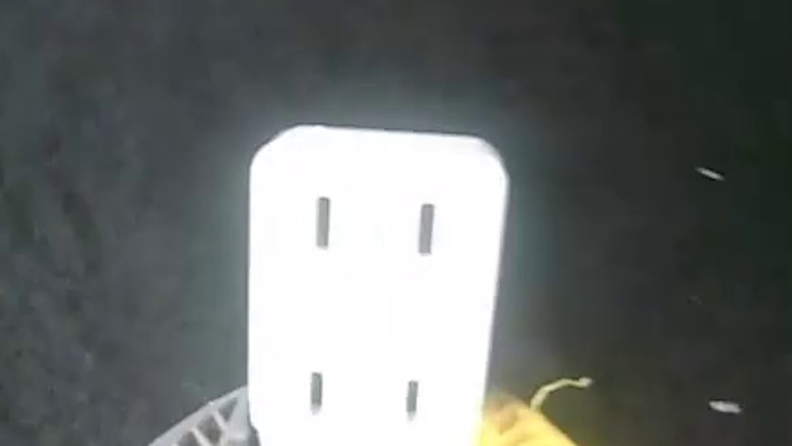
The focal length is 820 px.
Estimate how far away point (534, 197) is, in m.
0.113
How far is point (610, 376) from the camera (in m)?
0.119
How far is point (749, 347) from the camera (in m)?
0.116
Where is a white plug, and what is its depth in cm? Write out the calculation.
Position in the image: (377, 219)
Edges: (250, 328), (488, 343)
Size in pixels = sqrt((488 - 250)^2 + (343 - 328)^2) = 238 px
True size ≈ 3.1 cm
Distance = focal length * true size / size in pixels = 820 * 3.1 / 238 = 10.7 cm
